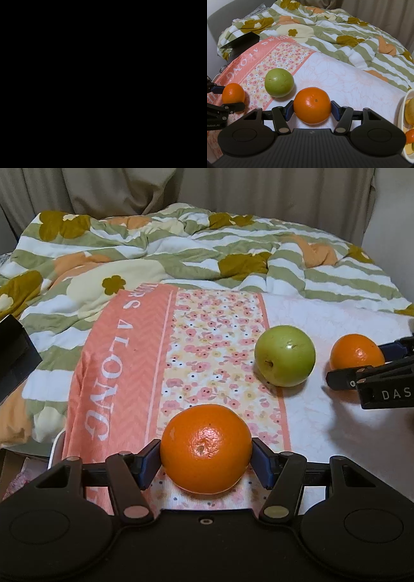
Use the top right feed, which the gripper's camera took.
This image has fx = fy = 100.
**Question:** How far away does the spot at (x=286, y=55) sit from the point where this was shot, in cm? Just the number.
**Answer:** 24.6

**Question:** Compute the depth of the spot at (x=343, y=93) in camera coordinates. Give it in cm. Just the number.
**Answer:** 18.8

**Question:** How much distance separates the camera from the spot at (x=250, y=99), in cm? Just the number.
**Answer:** 17.7

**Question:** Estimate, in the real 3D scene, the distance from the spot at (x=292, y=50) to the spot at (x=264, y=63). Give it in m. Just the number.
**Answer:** 0.085

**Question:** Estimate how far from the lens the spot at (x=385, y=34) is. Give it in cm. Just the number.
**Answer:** 72.3

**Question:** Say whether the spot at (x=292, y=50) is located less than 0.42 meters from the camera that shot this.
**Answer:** Yes

